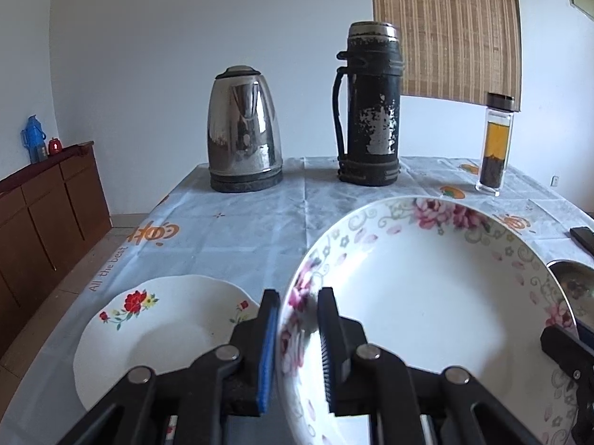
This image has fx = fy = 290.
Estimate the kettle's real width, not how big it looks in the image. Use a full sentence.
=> The physical width of the kettle comes out to 0.143 m.
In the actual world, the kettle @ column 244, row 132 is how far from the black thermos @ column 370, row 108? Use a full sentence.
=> The segment joining the kettle and the black thermos has a length of 0.242 m.
